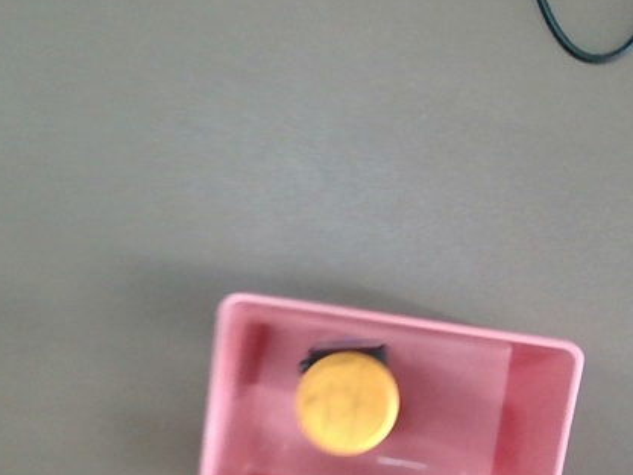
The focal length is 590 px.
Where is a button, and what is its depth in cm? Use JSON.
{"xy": [349, 404], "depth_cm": 22.4}
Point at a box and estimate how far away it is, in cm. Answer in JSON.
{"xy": [547, 437], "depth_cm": 24.9}
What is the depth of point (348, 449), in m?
0.226
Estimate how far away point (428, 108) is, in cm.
29.3
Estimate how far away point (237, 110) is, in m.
0.298
